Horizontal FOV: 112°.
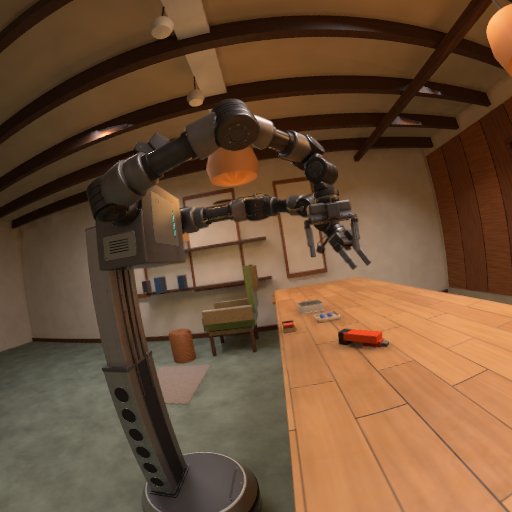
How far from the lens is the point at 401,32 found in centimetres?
135.9

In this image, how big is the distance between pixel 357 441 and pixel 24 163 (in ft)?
14.26

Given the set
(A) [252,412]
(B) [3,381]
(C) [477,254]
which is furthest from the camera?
(C) [477,254]

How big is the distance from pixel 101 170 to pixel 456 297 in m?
4.29

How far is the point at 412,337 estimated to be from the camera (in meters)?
0.76

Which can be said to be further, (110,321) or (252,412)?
(252,412)

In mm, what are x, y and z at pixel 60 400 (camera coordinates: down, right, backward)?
(1582, -2140, -1977)

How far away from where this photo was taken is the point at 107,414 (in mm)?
1824

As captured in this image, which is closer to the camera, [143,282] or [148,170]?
[148,170]

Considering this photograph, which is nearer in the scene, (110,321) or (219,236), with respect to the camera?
(110,321)

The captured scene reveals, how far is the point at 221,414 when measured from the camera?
185.9 cm

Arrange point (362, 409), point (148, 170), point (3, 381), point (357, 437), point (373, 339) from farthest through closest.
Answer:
point (3, 381) > point (373, 339) > point (148, 170) > point (362, 409) > point (357, 437)

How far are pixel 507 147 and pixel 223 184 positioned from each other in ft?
12.01

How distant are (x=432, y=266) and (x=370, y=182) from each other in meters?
2.04

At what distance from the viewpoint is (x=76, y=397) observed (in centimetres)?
210.1

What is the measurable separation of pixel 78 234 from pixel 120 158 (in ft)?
8.16

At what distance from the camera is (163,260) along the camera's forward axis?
31.51 inches

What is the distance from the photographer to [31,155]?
7.920 feet

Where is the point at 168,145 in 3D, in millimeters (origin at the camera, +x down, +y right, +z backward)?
(-252, -200, -536)

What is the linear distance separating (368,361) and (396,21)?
8.467 feet

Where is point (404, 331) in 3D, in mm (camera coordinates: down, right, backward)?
(281, 553, -836)

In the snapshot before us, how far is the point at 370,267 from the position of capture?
14.200 feet

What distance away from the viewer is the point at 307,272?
4334 mm
